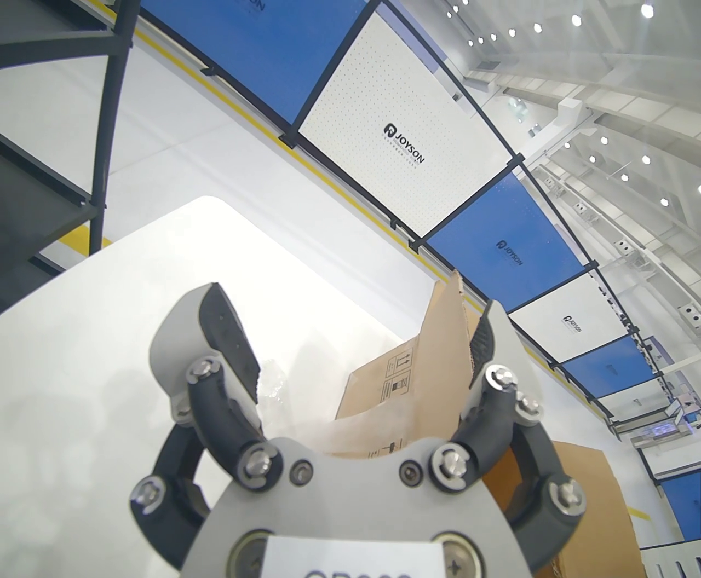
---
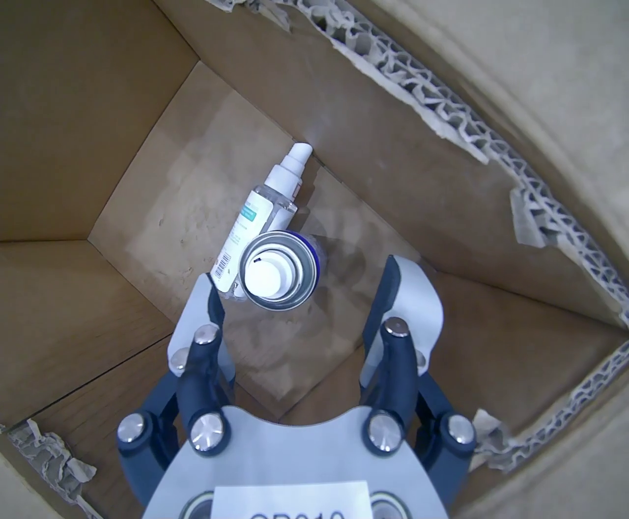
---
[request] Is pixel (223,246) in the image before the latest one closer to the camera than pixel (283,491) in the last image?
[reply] No
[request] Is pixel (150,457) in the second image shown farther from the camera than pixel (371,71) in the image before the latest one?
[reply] No
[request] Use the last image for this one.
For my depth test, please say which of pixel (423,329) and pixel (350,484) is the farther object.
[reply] Pixel (423,329)
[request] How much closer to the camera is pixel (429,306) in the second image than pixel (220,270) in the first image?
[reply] 0.32 meters
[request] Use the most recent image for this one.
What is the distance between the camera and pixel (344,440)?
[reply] About 0.06 meters
